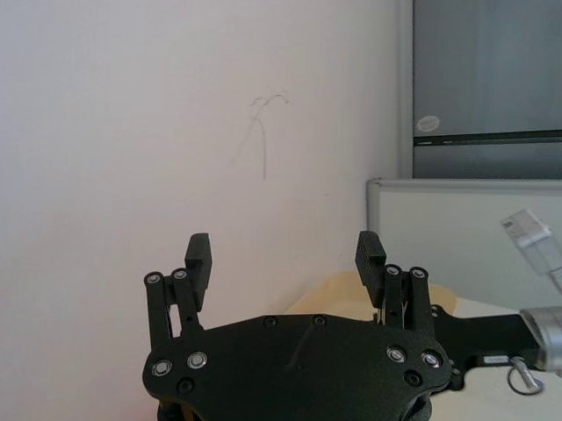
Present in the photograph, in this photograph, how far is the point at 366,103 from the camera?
35.92 inches

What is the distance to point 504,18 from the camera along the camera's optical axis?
936 millimetres

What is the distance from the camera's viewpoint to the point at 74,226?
1.187 feet

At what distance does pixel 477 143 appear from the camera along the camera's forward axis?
3.427 ft

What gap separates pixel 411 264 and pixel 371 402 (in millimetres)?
900

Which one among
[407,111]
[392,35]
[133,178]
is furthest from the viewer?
[407,111]

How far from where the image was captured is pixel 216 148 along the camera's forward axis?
1.670 feet

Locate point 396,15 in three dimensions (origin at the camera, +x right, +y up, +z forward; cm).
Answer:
(34.3, 59.5, 102.4)

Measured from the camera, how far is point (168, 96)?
435mm

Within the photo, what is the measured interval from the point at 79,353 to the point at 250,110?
41.0cm

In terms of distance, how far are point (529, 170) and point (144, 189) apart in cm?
105.6

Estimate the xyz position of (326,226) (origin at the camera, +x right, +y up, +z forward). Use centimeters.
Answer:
(10.2, -2.8, 79.4)

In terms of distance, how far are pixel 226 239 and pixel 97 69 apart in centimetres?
28.7

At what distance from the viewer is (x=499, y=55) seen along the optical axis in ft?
3.157

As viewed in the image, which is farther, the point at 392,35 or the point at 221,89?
the point at 392,35

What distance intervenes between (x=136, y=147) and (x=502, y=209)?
0.766 m

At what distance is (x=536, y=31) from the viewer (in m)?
0.908

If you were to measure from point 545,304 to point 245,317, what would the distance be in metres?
0.678

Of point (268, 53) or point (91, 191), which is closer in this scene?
point (91, 191)

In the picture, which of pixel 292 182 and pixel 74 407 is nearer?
pixel 74 407

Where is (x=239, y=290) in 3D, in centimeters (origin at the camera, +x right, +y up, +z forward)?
(-7.1, -12.7, 57.9)

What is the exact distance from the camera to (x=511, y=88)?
965 mm

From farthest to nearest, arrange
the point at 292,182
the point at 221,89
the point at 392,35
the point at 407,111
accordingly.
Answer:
1. the point at 407,111
2. the point at 392,35
3. the point at 292,182
4. the point at 221,89
